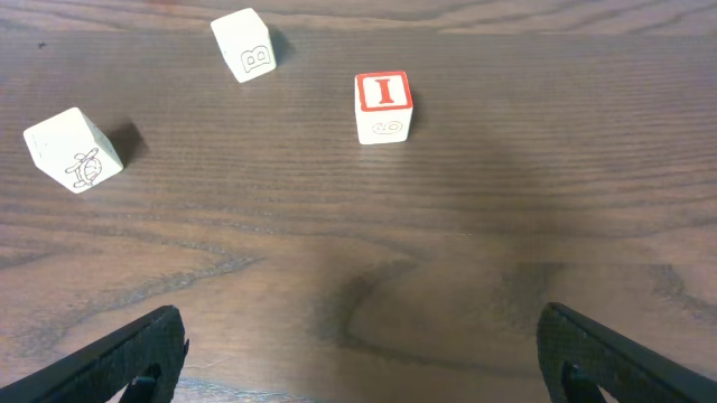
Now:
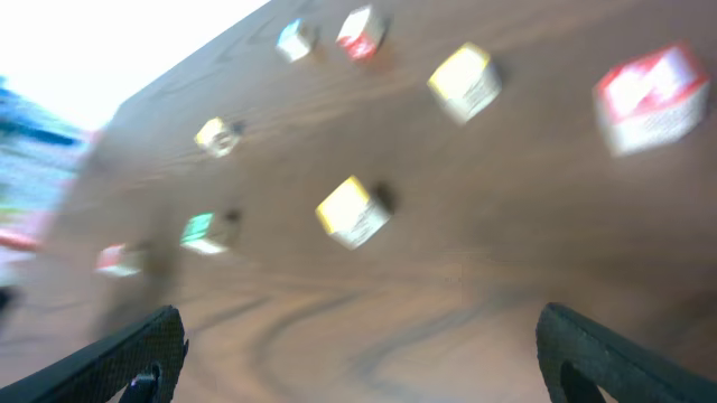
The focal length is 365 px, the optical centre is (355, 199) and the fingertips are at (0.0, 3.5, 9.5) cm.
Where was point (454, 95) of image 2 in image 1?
[230, 50]
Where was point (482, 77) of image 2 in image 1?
[262, 44]
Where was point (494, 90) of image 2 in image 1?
[272, 60]
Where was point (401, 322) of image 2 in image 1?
[110, 286]
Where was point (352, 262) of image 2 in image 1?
[62, 210]
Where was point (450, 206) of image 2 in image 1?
[201, 165]
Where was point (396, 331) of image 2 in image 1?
[100, 297]
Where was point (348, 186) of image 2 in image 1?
[73, 116]
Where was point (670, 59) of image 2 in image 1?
[398, 79]
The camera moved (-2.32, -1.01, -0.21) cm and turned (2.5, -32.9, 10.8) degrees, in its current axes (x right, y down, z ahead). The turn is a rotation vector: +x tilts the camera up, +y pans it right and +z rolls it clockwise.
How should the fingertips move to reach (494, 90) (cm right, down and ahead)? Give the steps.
Same point in image 1: (272, 60)
Lens distortion: small, but the parallax is too slight for a reliable depth
Estimated depth ~ 25.2 cm
Right of the camera = (x - centre x) * depth / focal length = (494 - 355) * 25.2 / 365 = 9.6 cm
Down from the camera = (y - centre y) * depth / focal length = (90 - 199) * 25.2 / 365 = -7.5 cm
From the fingertips = (right, down, depth) - fingertips = (9.6, -7.5, 25.2) - (0.0, 3.5, 9.5) = (9.6, -11.0, 15.7) cm
Would the fingertips close on that exact spot? no
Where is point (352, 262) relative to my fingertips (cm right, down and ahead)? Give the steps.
Same point in image 1: (62, 210)
Lens distortion: small, but the parallax is too slight for a reliable depth
Estimated depth ~ 26.2 cm
Right of the camera = (x - centre x) * depth / focal length = (352 - 355) * 26.2 / 365 = -0.2 cm
Down from the camera = (y - centre y) * depth / focal length = (262 - 199) * 26.2 / 365 = 4.5 cm
From the fingertips = (right, down, depth) - fingertips = (-0.2, 4.5, 26.2) - (0.0, 3.5, 9.5) = (-0.2, 1.0, 16.7) cm
Would the fingertips close on that exact spot? no
